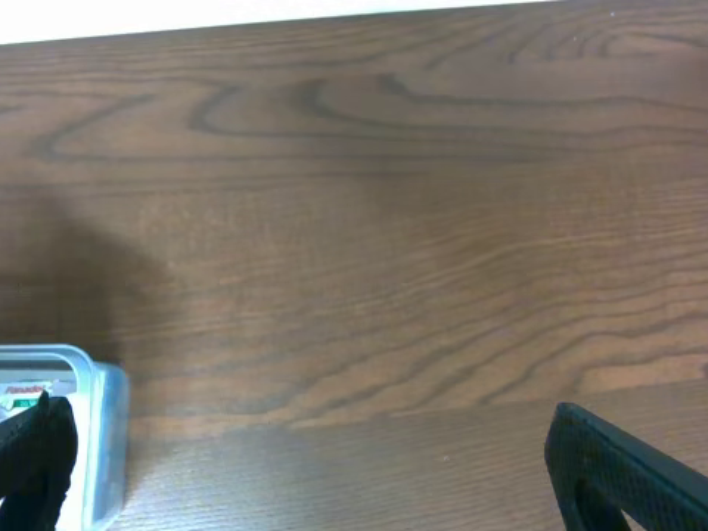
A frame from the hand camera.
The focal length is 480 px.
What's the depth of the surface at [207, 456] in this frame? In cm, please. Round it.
Roughly 34 centimetres from the viewpoint.
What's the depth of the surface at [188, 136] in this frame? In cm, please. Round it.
39 centimetres from the camera.
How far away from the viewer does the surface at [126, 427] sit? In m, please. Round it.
The camera is 0.34 metres from the surface at [126, 427].
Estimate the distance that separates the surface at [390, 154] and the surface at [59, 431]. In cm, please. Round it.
Best guess: 36 centimetres.
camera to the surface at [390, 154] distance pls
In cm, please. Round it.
41 centimetres.
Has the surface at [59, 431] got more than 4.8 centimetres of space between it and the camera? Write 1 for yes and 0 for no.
1
